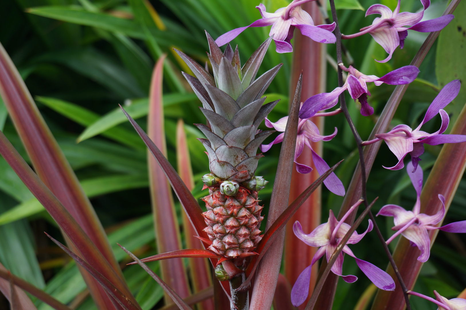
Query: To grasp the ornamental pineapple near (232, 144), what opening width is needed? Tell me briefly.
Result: My estimate is 5.0 cm.
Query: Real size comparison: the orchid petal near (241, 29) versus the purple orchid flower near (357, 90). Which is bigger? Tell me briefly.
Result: the purple orchid flower
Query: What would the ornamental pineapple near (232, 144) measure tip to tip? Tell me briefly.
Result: Roughly 14.5 cm at its longest.
